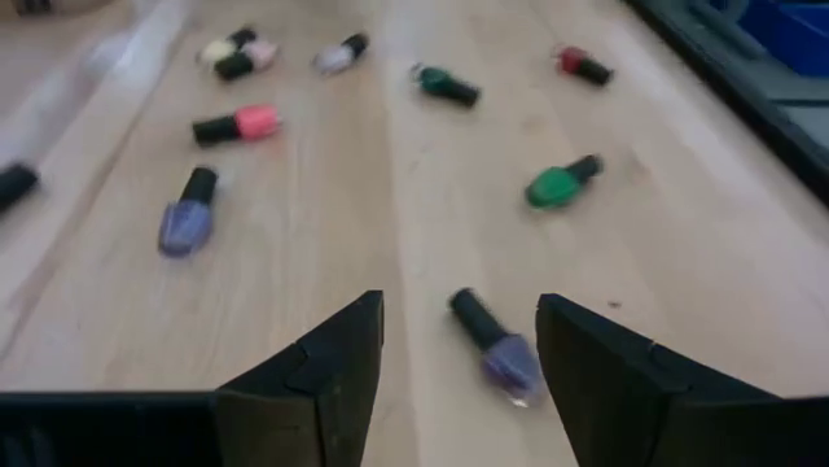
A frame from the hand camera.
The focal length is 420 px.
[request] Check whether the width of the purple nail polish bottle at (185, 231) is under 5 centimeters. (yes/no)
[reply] yes
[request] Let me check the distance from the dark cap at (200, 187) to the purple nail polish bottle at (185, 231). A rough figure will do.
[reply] 3 centimeters
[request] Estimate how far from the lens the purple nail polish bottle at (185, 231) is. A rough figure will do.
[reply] 23 centimeters
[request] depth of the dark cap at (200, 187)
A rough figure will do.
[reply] 25 centimeters
